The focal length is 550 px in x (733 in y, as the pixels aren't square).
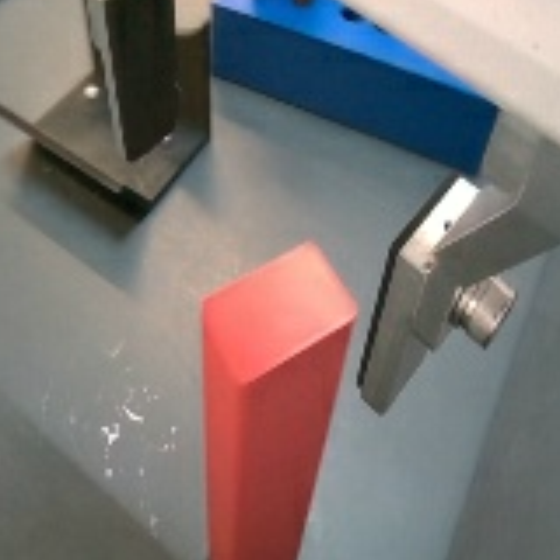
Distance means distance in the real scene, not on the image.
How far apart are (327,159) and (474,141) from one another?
0.352 feet

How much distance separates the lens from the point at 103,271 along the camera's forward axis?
361 mm

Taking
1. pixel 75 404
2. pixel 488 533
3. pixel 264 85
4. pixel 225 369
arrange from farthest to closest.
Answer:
pixel 264 85
pixel 75 404
pixel 488 533
pixel 225 369

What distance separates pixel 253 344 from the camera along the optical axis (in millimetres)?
153

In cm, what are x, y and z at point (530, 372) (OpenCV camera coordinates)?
(14.3, 4.1, 32.6)

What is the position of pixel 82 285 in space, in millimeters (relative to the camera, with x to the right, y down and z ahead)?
(-132, 3, 354)

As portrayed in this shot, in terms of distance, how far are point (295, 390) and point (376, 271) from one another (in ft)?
0.743

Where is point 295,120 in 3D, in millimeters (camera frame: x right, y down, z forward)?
(12, -97, 459)

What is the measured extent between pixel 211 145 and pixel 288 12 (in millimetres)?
99

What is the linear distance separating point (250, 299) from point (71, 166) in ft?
0.988

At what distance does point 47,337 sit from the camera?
0.330m

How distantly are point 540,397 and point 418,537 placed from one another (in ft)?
0.293

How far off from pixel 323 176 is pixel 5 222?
23.5cm

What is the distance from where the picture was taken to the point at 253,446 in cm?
17.0

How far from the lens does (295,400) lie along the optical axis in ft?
0.551

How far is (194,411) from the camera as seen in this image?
312mm

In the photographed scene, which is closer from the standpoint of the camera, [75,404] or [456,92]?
[75,404]

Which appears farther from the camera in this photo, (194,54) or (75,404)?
(194,54)

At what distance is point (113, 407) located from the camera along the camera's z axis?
0.309m

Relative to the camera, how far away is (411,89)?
0.423 m

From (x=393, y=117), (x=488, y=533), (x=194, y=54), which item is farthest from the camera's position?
(x=393, y=117)

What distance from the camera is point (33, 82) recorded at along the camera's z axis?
0.463 metres
